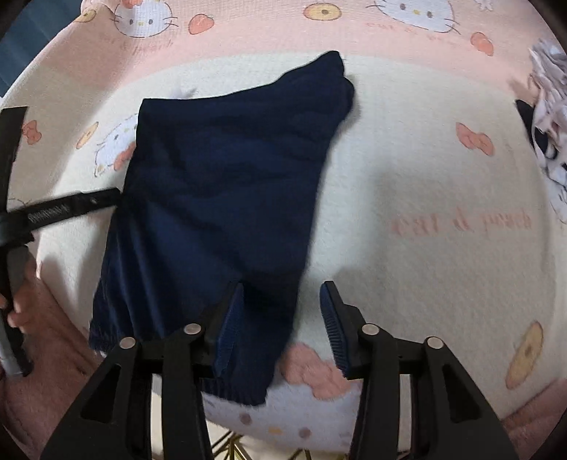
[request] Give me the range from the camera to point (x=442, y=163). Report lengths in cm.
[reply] 16.4
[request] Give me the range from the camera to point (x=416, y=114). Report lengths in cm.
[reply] 18.4
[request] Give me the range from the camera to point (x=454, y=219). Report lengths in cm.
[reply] 14.8
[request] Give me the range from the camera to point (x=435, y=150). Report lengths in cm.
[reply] 17.0
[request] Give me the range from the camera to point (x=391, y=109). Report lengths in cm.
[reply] 19.1
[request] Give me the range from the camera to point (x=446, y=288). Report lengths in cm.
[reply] 13.5
